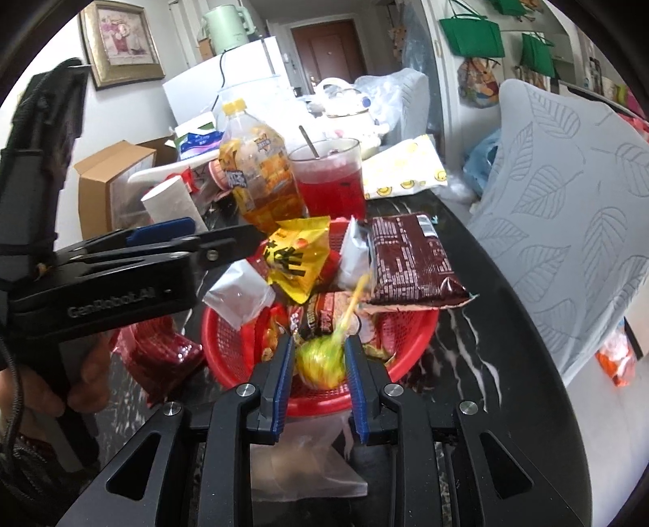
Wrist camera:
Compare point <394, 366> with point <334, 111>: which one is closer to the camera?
Point <394, 366>

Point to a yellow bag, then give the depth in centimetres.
<300, 259>, 19 cm

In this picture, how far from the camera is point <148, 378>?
Approximately 18 cm

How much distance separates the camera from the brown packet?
Approximately 14 cm

